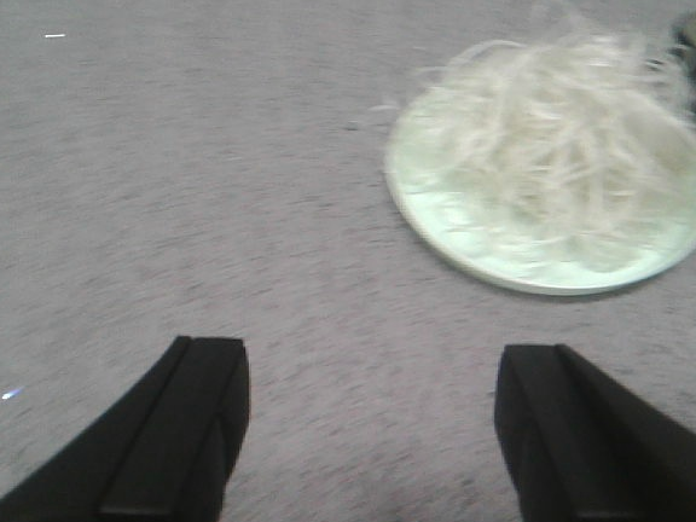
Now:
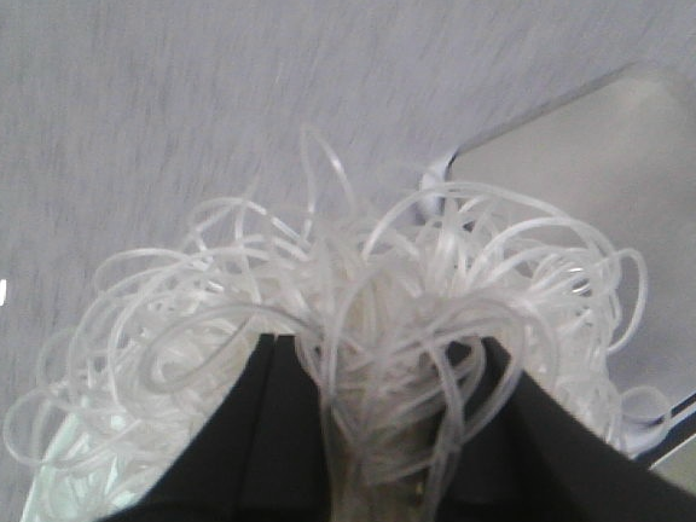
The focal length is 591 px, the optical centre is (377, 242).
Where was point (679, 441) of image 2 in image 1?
out of view
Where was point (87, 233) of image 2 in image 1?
[418, 44]
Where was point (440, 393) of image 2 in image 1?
moved
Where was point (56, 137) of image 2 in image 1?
[400, 0]
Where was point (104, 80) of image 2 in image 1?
out of view
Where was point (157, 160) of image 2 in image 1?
[462, 17]
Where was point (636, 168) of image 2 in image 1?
out of view
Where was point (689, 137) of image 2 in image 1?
out of view
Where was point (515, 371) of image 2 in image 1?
on the gripper
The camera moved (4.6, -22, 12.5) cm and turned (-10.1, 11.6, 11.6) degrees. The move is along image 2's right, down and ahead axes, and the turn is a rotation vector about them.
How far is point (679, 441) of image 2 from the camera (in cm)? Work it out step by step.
Same point in image 1: out of view, so can't triangulate
Depth ≈ 23.5 cm
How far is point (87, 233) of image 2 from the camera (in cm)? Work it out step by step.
Same point in image 1: (418, 44)
Lens distortion: small
Without the rotation = (418, 44) rotated by (10.1, -11.6, -11.6) degrees = (241, -76)
Disparity in y = -76 - 233 = -309 px
Pixels from centre = -76 - 242 = -318 px
Depth = (focal length * move down - pixels from centre * move ahead) / disparity = (591 * (-22) - (-318) * 12.5) / (-309) = (-13002 - (-3975)) / (-309) = -9027 / (-309) = 29.2 cm
